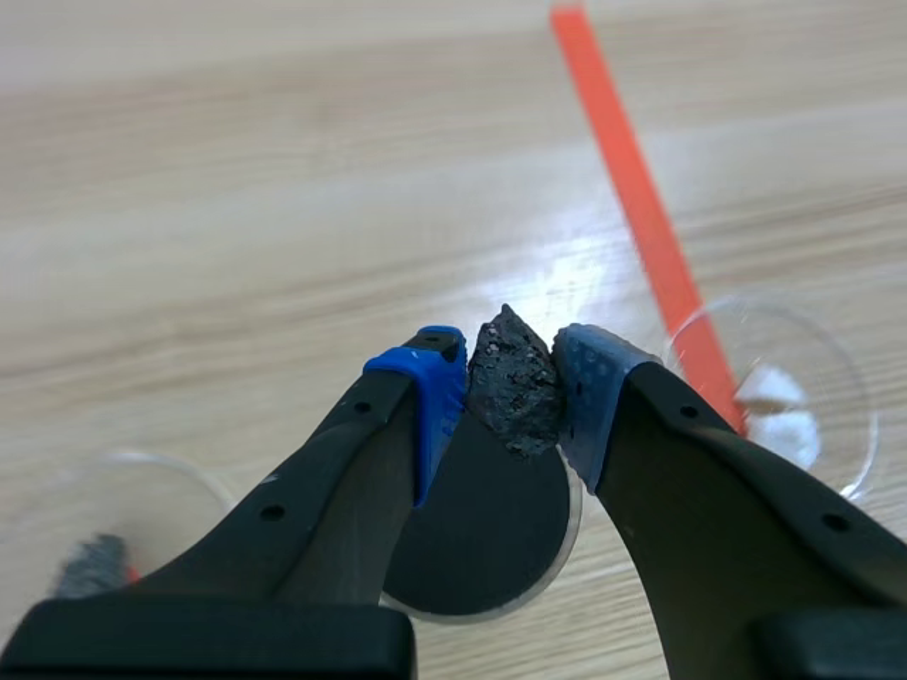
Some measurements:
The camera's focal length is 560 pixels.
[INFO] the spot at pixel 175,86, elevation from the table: 0.0 centimetres
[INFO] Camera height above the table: 21.2 centimetres
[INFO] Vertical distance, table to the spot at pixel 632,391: 9.7 centimetres
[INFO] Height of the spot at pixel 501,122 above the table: 0.0 centimetres
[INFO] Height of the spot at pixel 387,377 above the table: 9.2 centimetres
